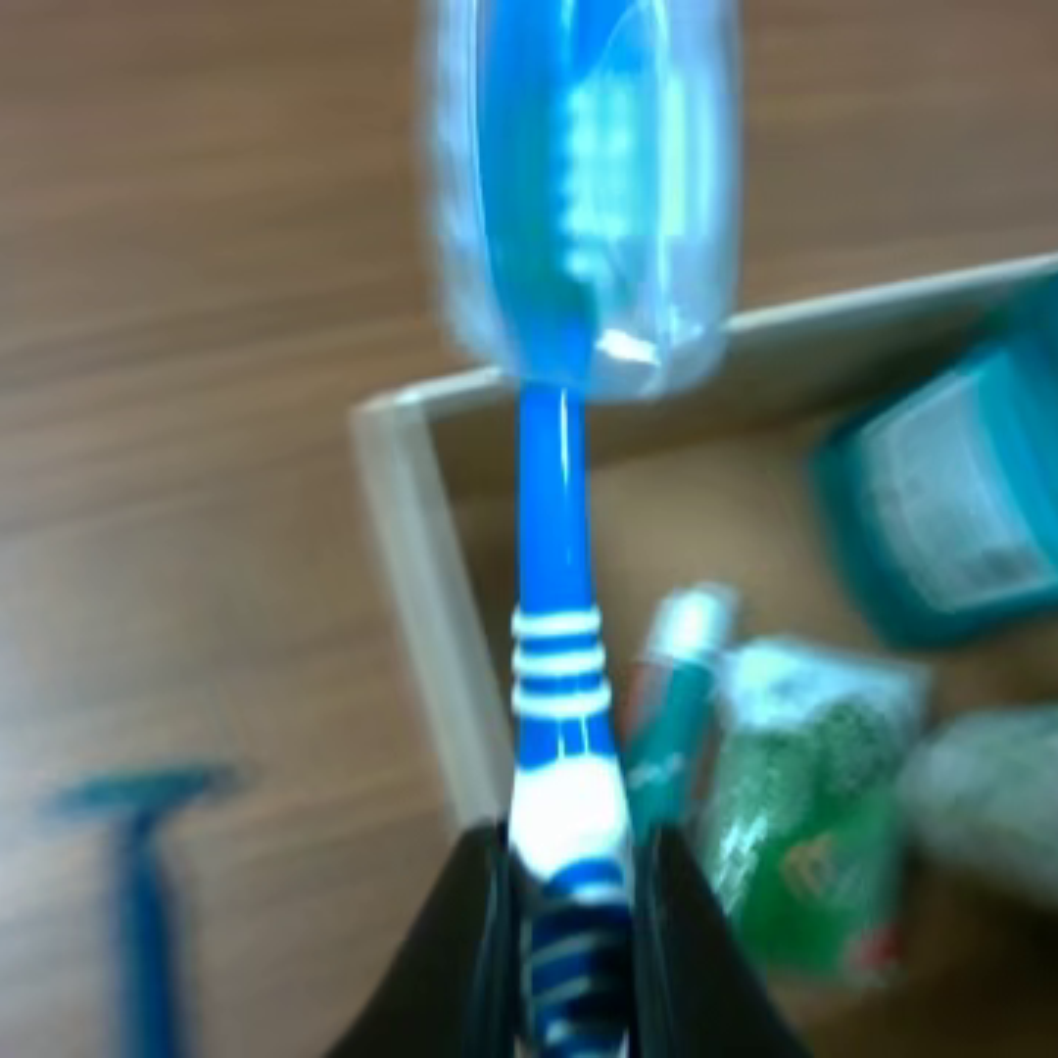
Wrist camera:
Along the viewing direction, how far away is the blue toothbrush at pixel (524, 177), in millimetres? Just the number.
98

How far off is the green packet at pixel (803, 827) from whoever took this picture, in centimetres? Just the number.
27

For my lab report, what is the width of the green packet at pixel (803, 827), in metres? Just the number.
0.06

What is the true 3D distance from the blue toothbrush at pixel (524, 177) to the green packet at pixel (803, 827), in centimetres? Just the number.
22

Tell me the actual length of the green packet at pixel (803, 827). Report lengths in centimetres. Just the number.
9

